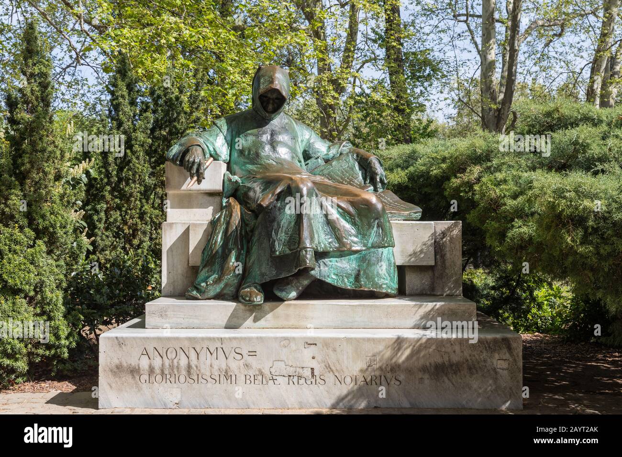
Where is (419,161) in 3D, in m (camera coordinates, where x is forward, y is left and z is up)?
(7.70, -1.44, 0.89)

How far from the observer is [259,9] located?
11.1 m

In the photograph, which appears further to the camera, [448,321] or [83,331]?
[83,331]

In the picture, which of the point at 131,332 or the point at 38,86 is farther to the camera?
the point at 38,86

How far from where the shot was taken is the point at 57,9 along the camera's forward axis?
11.4 metres

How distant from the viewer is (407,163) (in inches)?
323

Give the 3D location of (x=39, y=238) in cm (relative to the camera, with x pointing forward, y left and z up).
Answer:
(535, 250, -9)

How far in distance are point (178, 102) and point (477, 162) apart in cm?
424

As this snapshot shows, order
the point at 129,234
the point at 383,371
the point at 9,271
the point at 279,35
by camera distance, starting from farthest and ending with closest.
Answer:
the point at 279,35 → the point at 129,234 → the point at 9,271 → the point at 383,371

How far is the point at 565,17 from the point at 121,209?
12.1 m

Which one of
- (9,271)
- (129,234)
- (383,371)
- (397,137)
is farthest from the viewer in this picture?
(397,137)

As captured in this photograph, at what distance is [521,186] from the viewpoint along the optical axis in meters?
5.03

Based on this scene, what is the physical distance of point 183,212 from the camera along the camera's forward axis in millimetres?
5082

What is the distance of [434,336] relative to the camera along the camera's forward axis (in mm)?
4211

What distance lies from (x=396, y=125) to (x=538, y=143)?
803 cm

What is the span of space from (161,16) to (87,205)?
13.7 feet

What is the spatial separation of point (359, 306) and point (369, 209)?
2.51 feet

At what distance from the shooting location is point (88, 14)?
396 inches

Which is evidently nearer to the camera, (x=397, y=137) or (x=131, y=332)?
(x=131, y=332)

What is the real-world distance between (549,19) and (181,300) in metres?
12.6

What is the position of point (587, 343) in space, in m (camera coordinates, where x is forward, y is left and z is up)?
(7.12, -3.39, -1.41)

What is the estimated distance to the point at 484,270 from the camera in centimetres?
901

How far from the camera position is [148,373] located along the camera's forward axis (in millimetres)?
4230
